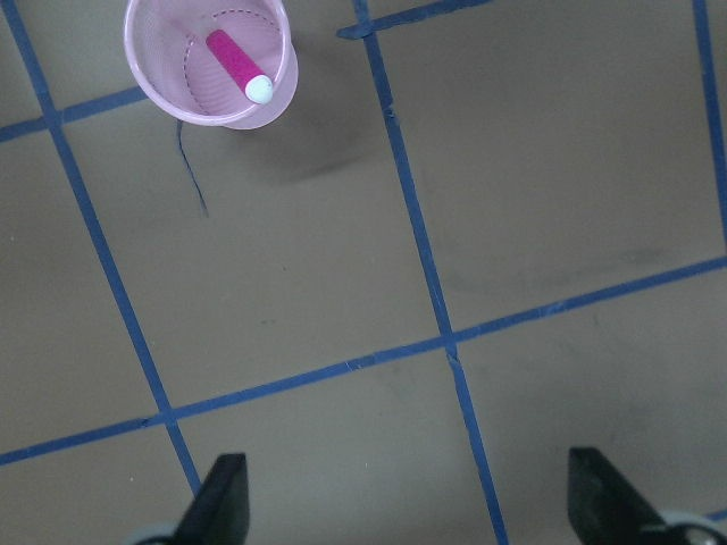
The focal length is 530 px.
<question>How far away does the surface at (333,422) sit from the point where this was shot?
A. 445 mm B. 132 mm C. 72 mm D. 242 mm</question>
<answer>A</answer>
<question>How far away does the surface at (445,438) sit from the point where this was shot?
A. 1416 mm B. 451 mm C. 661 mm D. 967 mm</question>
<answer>B</answer>
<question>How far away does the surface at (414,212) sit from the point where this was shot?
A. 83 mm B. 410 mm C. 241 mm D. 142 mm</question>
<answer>B</answer>
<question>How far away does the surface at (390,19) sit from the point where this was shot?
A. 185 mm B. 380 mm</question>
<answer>B</answer>
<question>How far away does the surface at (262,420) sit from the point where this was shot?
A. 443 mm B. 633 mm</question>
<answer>A</answer>
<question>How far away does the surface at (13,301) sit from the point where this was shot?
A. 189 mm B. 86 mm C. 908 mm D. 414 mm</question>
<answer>D</answer>
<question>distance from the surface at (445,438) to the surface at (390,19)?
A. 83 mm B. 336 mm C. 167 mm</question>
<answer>B</answer>
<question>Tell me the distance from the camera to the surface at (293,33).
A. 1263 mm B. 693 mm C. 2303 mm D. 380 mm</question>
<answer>D</answer>
